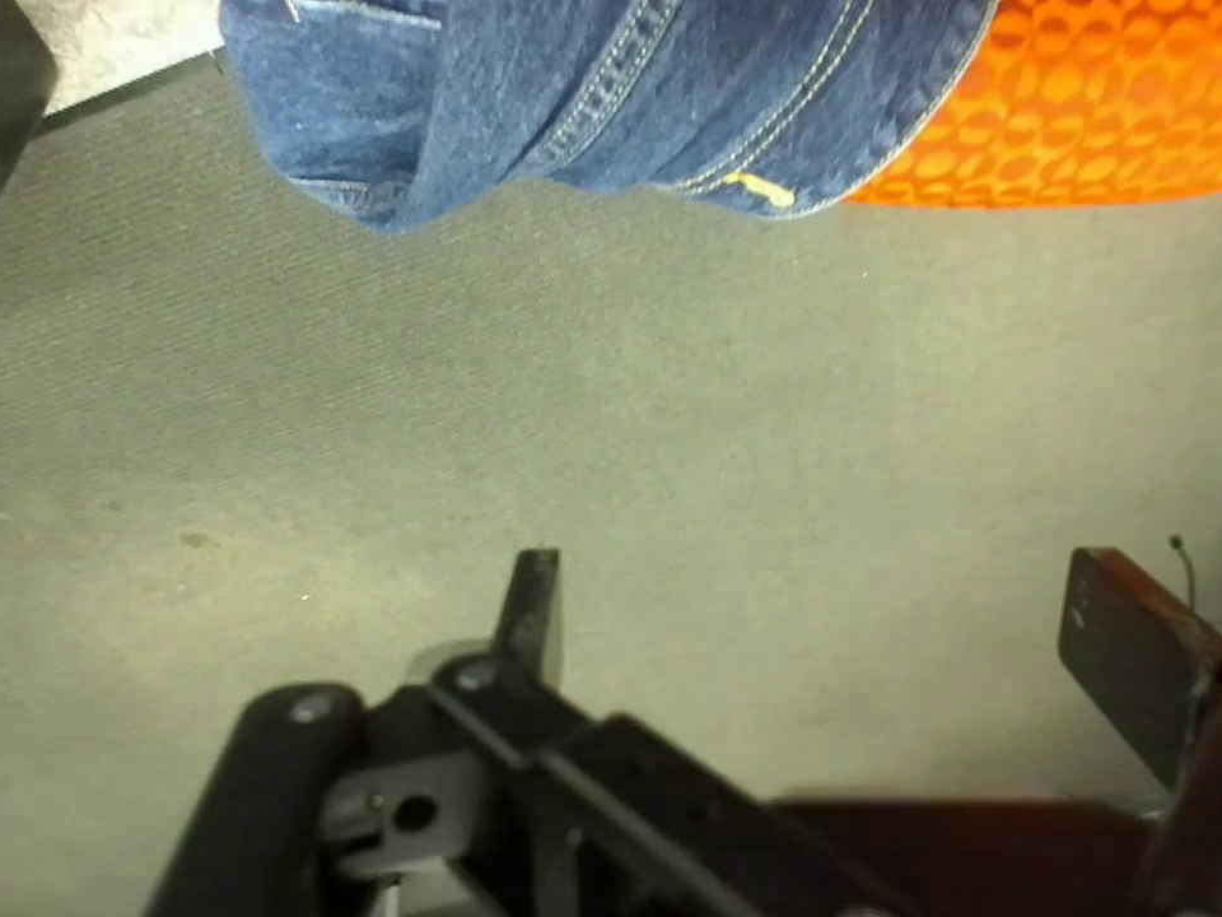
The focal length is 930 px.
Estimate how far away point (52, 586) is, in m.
1.805
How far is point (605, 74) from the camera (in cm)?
27.5
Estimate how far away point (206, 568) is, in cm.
181.5
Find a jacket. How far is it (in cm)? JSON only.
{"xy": [575, 102], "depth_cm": 27.8}
